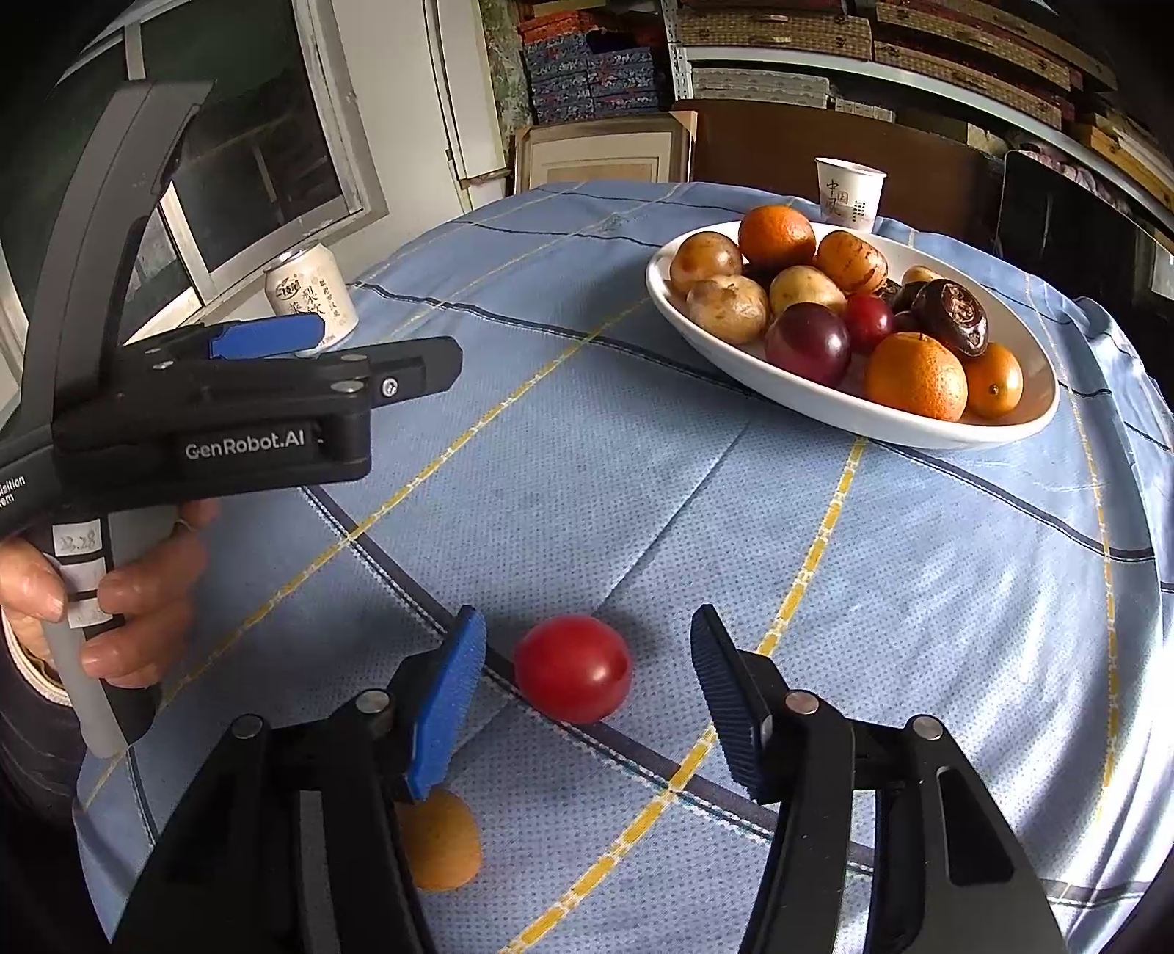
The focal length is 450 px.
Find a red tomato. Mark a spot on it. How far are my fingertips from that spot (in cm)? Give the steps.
Where the fingertips would meet: at (593, 625), depth ≈ 12.9 cm
Red tomato: at (572, 664), depth ≈ 10.6 cm
Forward = object depth − fingertip depth = 10.6 − 12.9 = -2.3 cm
Right of the fingertips ≈ -0.5 cm
Down from the fingertips ≈ 0.4 cm
Distance = √(forward² + right² + down²) = √((-2.3)² + (-0.5)² + 0.4²) = 2.4 cm
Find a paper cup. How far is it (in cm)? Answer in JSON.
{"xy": [850, 187], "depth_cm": 29.3}
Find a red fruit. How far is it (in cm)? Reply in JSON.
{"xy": [808, 346], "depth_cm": 16.1}
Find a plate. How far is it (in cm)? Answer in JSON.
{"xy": [841, 409], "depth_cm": 14.4}
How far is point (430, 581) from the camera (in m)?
0.16
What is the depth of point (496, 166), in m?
1.27
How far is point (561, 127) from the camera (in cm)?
111.4
